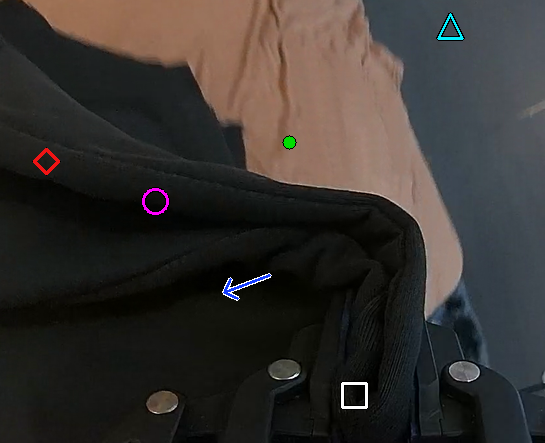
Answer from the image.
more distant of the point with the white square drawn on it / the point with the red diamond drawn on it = point with the red diamond drawn on it
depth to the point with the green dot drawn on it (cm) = 42.1
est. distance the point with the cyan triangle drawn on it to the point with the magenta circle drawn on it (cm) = 150.6
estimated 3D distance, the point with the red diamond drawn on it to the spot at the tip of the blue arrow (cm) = 8.2
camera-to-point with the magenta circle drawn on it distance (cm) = 12.5
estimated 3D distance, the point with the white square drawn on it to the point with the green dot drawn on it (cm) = 36.6
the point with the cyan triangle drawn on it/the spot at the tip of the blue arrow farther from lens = point with the cyan triangle drawn on it
